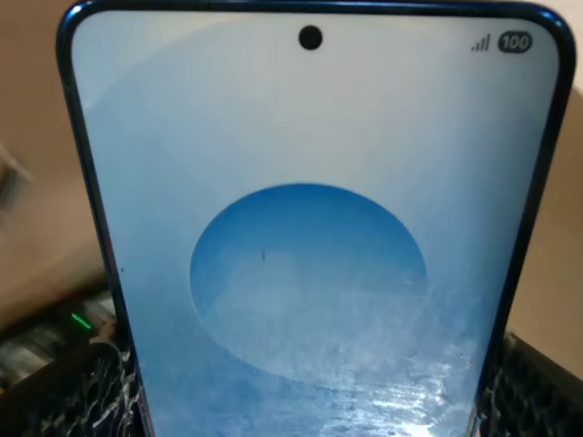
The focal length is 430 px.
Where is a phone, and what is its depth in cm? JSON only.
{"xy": [315, 133], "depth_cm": 7.5}
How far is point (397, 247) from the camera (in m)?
0.083
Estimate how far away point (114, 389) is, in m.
0.091
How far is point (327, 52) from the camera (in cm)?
6.9
